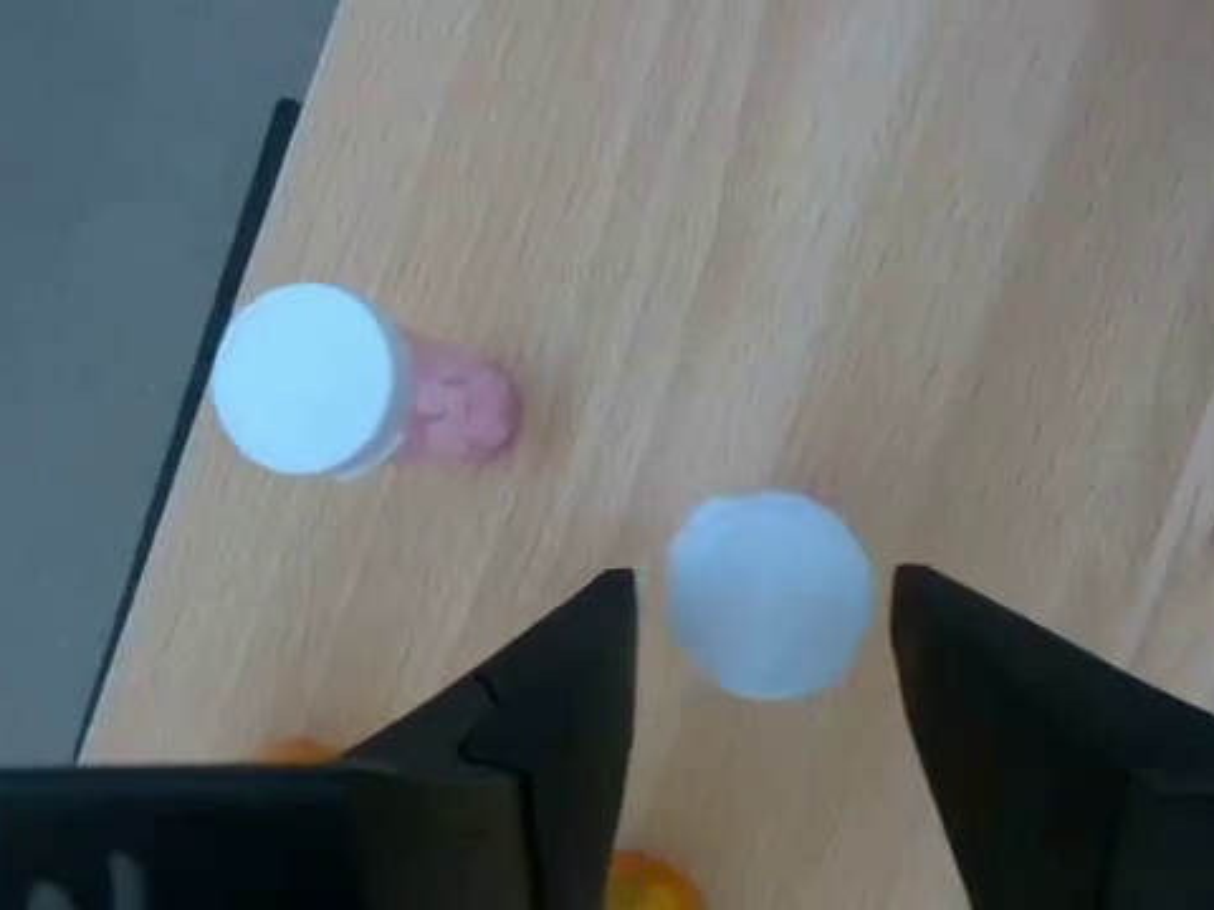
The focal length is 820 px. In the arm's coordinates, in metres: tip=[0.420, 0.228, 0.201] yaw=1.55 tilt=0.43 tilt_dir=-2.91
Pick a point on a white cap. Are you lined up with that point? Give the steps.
White cap: at (767, 557)
Going straight down, the gripper lands at: (764, 605)
Gap right in the image ≈ 0.001 m
Gap up in the image ≈ 0.007 m
Image right, in the arm's axes = (cos(yaw), sin(yaw)) = (cos(1.55), sin(1.55)) = (0.021, 1.000)
Image up, in the arm's axes = (-sin(yaw), cos(yaw)) = (-1.000, 0.021)
Move = gap right · image right + gap up · image up = 0.001 · (0.021, 1.000) + 0.007 · (-1.000, 0.021) = (-0.007, 0.001) m
Target = tip + move = (0.420, 0.228) + (-0.007, 0.001) = (0.413, 0.229) m
Length of the move = √((-0.007)² + 0.001²) = 0.007 m
Lined up (within 0.02 m)? 0.007 < 0.02, so yes
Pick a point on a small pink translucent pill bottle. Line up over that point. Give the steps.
Small pink translucent pill bottle: at (345, 395)
Going straight down, the gripper lands at: (764, 605)
Gap right in the image ≈ -0.055 m
Gap up in the image ≈ 0.029 m
Image right, in the arm's axes = (cos(yaw), sin(yaw)) = (cos(1.55), sin(1.55)) = (0.021, 1.000)
Image up, in the arm's axes = (-sin(yaw), cos(yaw)) = (-1.000, 0.021)
Move = gap right · image right + gap up · image up = -0.055 · (0.021, 1.000) + 0.029 · (-1.000, 0.021) = (-0.030, -0.054) m
Target = tip + move = (0.420, 0.228) + (-0.030, -0.054) = (0.390, 0.174) m
Length of the move = √((-0.030)² + (-0.054)²) = 0.062 m
Lined up to begin with (within 0.02 m)? 0.062 ≥ 0.02, so no
